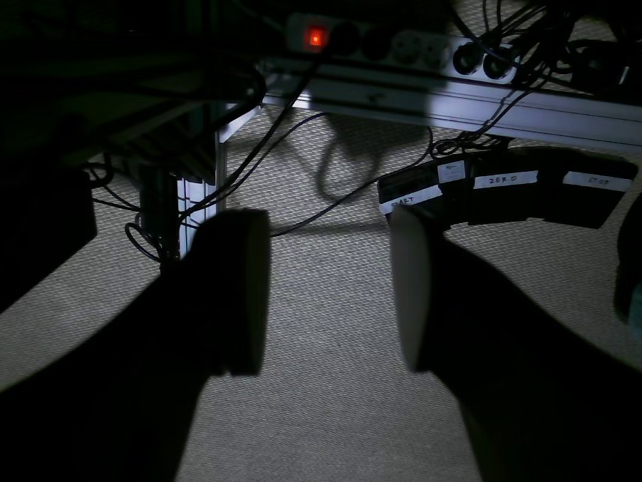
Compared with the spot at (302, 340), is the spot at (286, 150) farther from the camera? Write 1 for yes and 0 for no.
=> 0
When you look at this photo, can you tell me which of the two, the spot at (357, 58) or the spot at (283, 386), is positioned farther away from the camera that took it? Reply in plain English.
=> Of the pair the spot at (357, 58) and the spot at (283, 386), the one farther out is the spot at (283, 386).
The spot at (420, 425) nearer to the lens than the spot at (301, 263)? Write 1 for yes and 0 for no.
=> 0
